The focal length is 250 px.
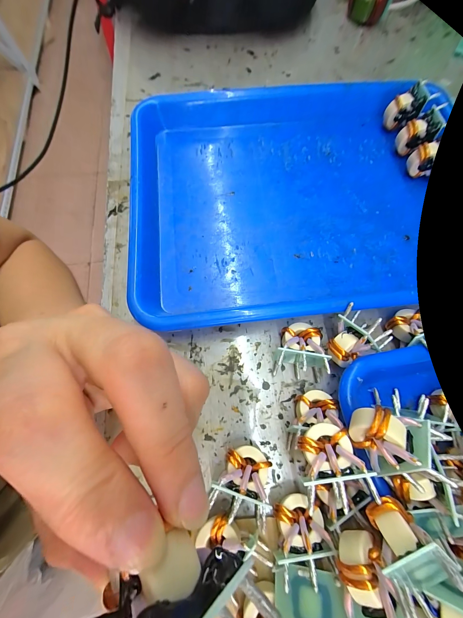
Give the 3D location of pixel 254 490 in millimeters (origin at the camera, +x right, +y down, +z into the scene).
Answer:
(15, 116, 157)

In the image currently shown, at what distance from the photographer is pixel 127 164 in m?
0.27

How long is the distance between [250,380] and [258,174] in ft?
0.68

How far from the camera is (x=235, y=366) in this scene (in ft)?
0.66

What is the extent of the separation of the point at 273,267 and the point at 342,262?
64 millimetres

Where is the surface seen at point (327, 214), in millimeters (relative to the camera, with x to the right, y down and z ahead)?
(95, -93, 243)

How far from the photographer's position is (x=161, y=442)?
0.201ft

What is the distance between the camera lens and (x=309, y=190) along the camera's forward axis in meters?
0.25

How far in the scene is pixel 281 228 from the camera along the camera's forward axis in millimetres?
236

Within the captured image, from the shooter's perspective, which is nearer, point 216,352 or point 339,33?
point 216,352

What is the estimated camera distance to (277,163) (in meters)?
0.26

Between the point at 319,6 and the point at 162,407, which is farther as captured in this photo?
the point at 319,6

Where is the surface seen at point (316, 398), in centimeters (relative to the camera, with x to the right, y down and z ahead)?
(6.2, 6.5, 17.9)

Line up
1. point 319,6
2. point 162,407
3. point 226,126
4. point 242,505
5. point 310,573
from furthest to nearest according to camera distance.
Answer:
point 319,6 → point 226,126 → point 242,505 → point 310,573 → point 162,407

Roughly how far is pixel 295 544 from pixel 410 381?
14.0 cm

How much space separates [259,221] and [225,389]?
0.16 meters

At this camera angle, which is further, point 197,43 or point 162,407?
point 197,43

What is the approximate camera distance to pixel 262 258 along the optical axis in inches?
8.92

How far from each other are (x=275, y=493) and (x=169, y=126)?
0.36m

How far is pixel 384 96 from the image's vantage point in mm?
260

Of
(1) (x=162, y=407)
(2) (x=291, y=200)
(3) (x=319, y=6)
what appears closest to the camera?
(1) (x=162, y=407)

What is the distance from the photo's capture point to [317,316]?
0.21m

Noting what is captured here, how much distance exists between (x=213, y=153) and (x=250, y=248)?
0.399 feet
